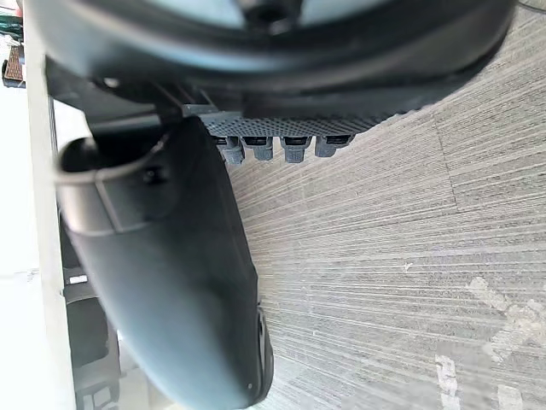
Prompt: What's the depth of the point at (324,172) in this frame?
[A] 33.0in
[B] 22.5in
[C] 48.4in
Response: A

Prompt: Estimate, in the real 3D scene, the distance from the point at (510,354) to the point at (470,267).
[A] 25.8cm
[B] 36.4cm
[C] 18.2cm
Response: C

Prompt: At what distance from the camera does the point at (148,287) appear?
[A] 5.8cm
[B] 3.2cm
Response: A

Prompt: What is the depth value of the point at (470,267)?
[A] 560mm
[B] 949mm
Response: A

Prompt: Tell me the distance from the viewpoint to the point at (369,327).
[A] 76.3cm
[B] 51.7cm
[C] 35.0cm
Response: A

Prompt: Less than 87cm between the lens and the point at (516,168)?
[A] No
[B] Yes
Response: B

